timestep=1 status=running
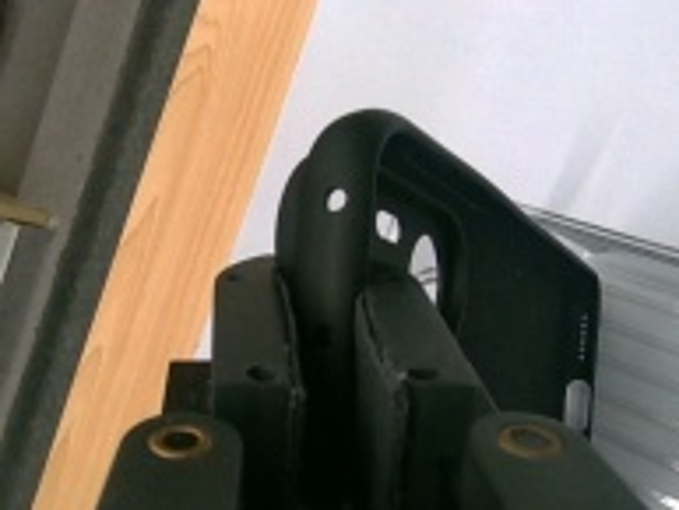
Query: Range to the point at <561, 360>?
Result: approx. 20.0 centimetres
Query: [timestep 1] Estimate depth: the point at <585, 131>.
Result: approx. 25.6 centimetres
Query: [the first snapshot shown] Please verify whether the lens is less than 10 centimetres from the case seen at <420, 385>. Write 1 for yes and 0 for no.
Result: 1
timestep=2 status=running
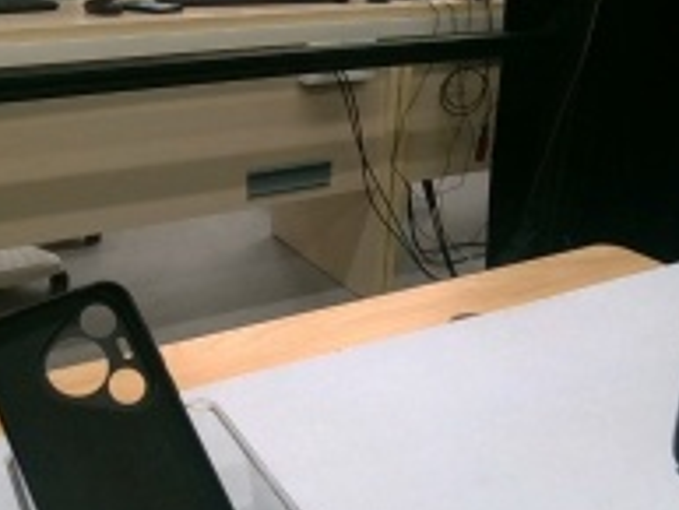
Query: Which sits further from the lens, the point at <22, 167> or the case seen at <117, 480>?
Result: the point at <22, 167>
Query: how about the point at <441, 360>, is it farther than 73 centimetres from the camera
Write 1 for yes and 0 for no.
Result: 0
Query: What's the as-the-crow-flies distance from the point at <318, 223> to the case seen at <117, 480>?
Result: approx. 183.2 centimetres
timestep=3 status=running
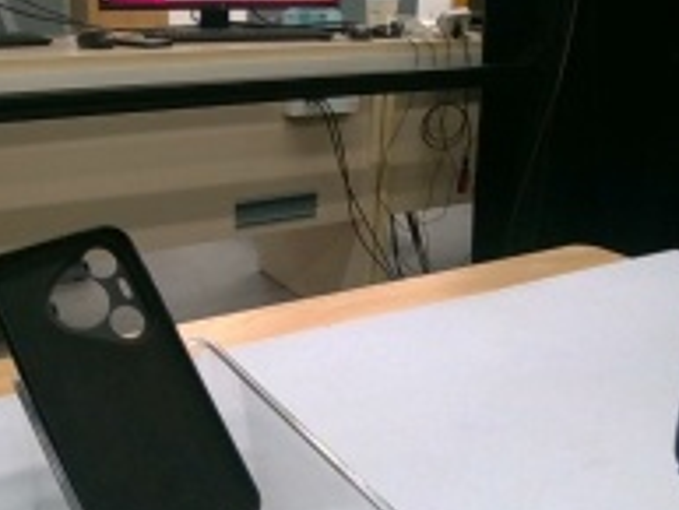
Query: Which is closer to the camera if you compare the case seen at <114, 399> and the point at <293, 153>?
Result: the case seen at <114, 399>
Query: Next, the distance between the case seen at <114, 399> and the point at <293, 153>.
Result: approx. 141.0 centimetres
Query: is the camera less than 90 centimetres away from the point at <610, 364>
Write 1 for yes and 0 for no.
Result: 1
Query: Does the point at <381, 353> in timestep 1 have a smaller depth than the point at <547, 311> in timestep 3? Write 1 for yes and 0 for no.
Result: 1
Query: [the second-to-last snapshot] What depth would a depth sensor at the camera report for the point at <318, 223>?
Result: approx. 214.7 centimetres
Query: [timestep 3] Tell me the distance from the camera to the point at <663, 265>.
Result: approx. 73.5 centimetres
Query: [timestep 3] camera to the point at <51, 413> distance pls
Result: approx. 32.7 centimetres
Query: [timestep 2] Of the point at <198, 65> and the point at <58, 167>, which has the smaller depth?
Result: the point at <198, 65>
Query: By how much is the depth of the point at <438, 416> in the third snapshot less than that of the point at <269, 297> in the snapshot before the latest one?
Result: 153.8 centimetres
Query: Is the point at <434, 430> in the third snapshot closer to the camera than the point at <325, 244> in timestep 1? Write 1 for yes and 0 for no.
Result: 0
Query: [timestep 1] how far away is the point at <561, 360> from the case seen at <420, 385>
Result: approx. 13.2 centimetres
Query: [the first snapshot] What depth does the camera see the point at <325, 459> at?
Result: approx. 9.2 centimetres
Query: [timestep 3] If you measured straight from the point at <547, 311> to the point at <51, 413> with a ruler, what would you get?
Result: approx. 41.7 centimetres
